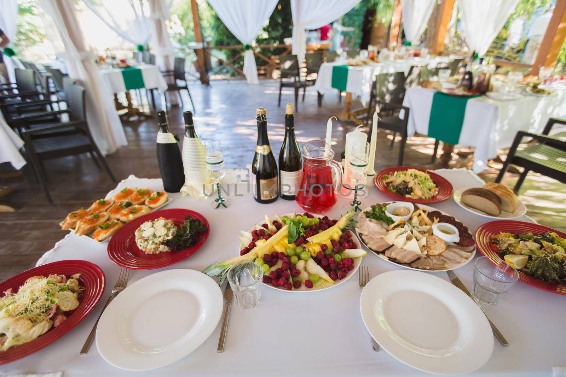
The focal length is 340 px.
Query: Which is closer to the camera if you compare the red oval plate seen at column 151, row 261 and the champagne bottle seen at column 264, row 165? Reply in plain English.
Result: It looks like the red oval plate is nearer.
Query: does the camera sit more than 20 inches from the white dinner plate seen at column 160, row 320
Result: Yes
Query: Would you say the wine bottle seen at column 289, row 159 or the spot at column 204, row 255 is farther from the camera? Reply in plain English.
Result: Farther: the wine bottle seen at column 289, row 159
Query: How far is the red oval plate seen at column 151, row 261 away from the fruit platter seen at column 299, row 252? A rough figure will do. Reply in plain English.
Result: Straight line: 14 inches.
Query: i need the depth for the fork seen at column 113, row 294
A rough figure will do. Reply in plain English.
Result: The fork seen at column 113, row 294 sits about 29 inches away.
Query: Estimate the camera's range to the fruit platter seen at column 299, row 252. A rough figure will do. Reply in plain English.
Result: 30 inches or so.
